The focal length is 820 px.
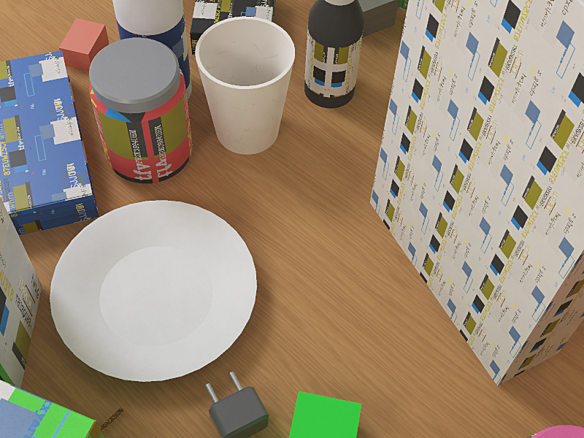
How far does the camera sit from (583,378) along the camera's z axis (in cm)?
61.4

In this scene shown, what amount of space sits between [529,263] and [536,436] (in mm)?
102

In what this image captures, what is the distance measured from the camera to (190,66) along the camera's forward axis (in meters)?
0.775

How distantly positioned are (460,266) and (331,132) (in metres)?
0.205

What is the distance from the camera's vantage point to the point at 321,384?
23.85 inches

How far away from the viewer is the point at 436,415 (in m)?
0.595

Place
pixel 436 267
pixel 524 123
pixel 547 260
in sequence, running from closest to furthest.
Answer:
pixel 524 123 < pixel 547 260 < pixel 436 267

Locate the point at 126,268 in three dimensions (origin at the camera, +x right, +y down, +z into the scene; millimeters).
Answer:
(-131, 39, 650)

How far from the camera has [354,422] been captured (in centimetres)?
55.2

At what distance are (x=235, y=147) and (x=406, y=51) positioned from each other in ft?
0.723

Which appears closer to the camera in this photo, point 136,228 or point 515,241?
point 515,241

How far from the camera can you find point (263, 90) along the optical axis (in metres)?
0.639

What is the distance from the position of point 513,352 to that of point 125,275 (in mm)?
298

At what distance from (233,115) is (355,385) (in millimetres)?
235

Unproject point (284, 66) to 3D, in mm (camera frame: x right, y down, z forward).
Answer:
(-6, -127, 682)

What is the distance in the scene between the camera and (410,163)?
595 mm

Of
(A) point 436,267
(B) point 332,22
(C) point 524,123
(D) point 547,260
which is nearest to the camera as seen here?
(C) point 524,123

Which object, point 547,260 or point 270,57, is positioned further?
point 270,57

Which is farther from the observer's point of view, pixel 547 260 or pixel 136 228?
pixel 136 228

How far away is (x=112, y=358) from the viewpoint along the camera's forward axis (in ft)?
1.960

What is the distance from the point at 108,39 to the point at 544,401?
0.507 m

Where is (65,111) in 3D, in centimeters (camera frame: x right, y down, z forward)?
(-19.2, -9.1, 69.7)

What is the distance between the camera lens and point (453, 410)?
59.8cm
